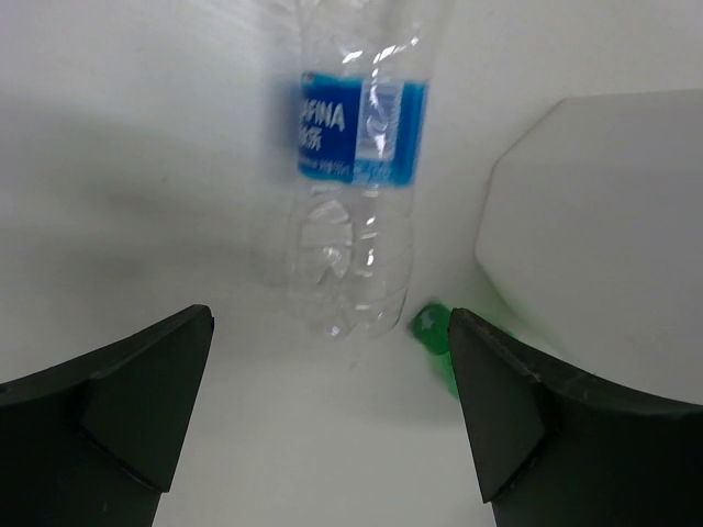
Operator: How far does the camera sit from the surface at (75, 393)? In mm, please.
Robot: about 77 mm
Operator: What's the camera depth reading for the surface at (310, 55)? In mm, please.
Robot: about 209 mm
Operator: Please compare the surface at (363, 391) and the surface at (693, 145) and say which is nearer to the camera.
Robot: the surface at (693, 145)
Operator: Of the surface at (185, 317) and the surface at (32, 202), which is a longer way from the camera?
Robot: the surface at (32, 202)
